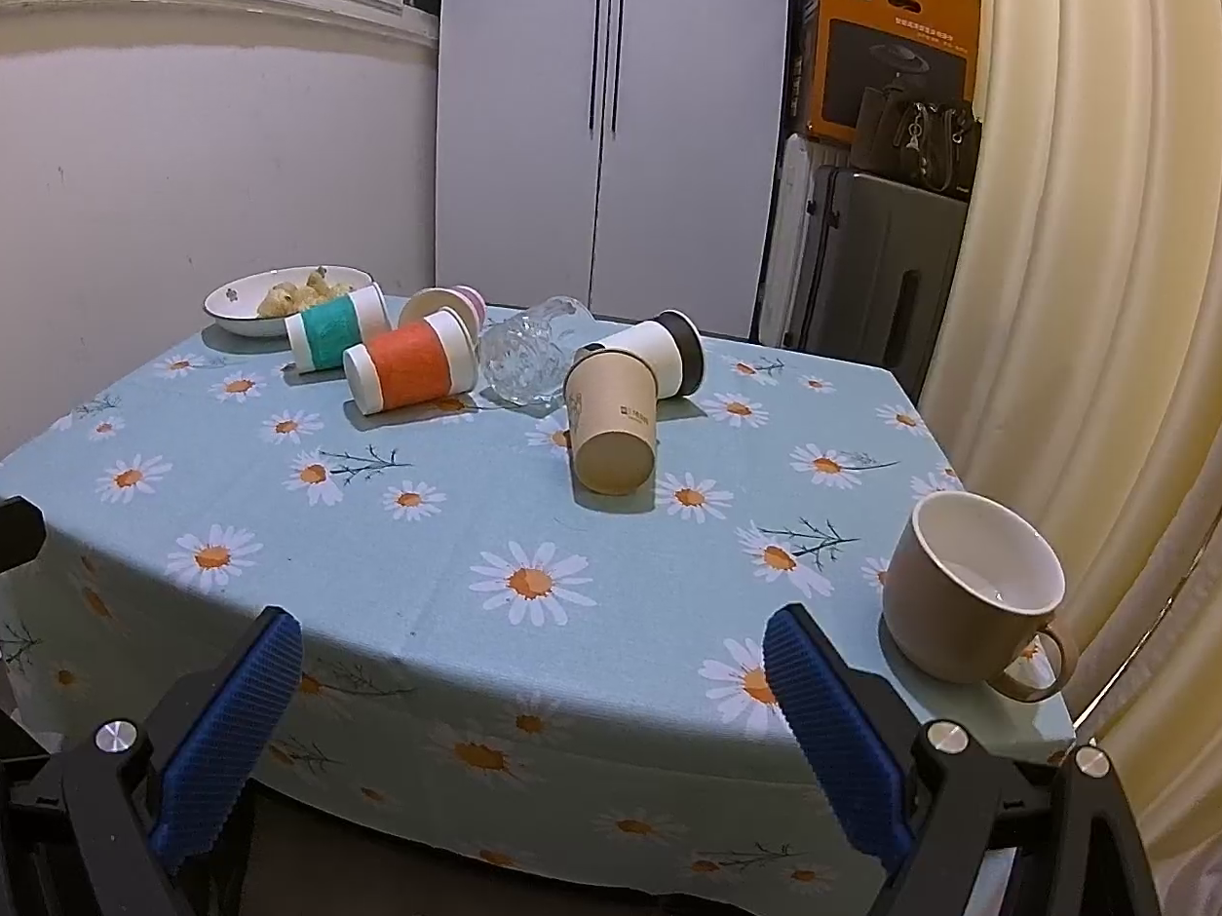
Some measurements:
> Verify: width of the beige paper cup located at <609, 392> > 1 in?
yes
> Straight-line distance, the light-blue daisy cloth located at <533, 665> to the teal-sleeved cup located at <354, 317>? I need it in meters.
about 0.362 m
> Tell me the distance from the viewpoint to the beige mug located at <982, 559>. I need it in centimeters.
about 26.2 cm
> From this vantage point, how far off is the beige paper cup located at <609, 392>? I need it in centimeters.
about 38.7 cm
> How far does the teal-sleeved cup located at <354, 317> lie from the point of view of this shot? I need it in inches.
about 20.0 in
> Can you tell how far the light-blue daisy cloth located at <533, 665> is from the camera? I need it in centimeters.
about 26.8 cm
